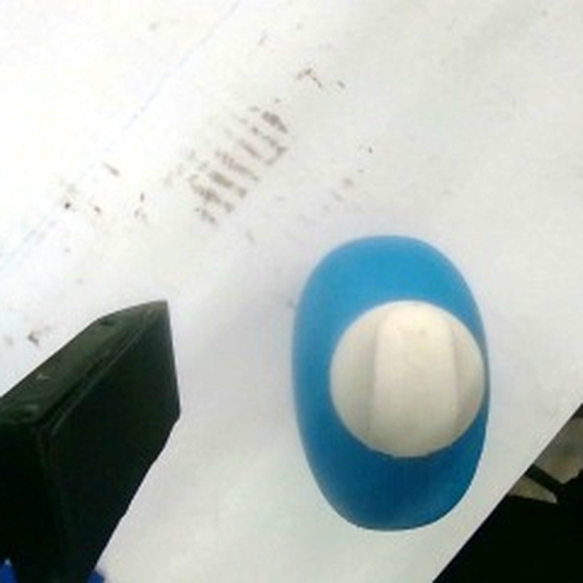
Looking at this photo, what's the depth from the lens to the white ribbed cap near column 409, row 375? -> about 10.2 centimeters
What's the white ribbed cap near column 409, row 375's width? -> about 3.2 centimeters
